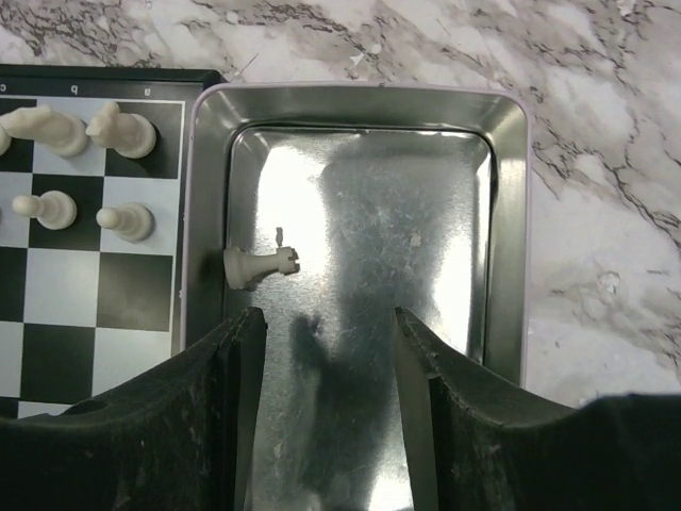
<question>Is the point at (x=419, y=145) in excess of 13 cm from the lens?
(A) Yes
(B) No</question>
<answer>(A) Yes</answer>
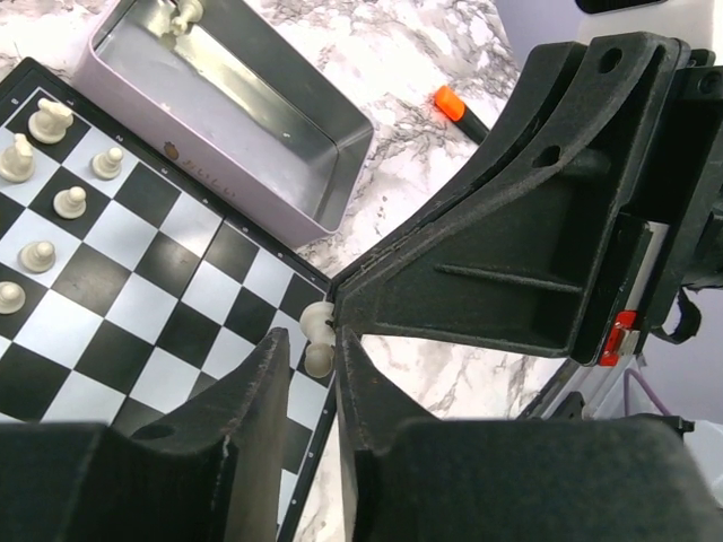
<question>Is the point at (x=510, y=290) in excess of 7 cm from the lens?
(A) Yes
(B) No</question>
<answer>(A) Yes</answer>
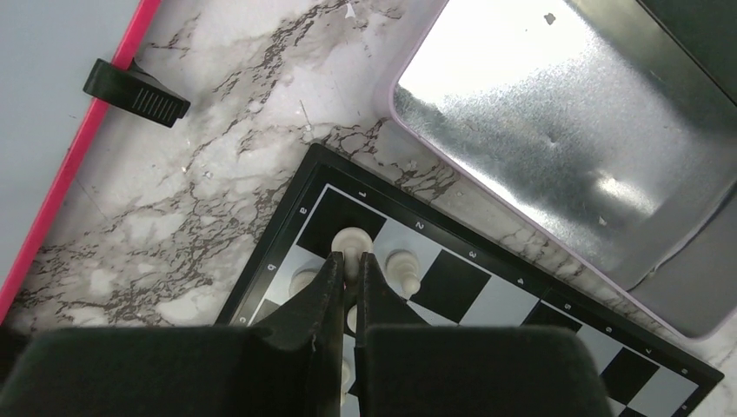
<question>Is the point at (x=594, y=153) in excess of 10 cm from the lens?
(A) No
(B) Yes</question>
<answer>(B) Yes</answer>
